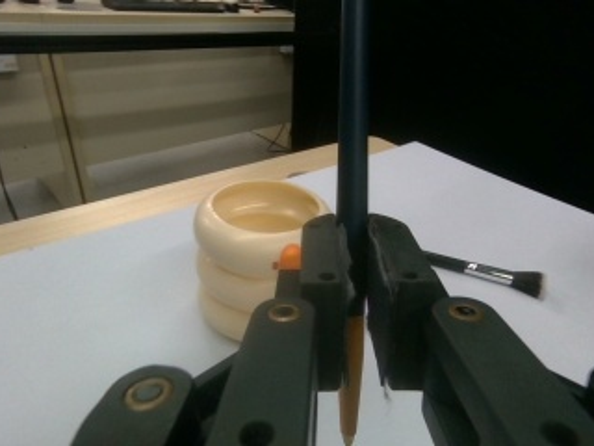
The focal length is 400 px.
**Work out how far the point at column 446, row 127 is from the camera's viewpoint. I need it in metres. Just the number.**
1.26

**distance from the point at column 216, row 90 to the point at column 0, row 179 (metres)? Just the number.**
0.80

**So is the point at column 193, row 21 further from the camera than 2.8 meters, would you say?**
no

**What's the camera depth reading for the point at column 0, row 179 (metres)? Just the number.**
1.27

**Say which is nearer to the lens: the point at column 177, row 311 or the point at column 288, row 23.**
point at column 177, row 311

